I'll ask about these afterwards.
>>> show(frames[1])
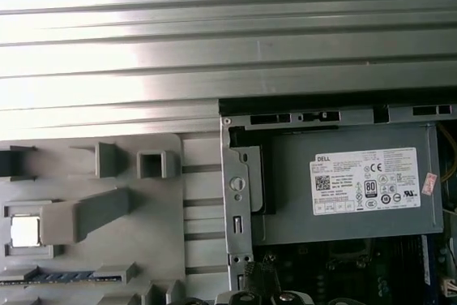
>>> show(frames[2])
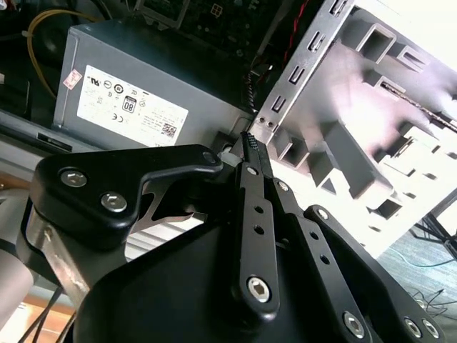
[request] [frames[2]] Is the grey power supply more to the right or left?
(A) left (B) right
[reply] A
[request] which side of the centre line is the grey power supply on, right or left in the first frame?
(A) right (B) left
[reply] A
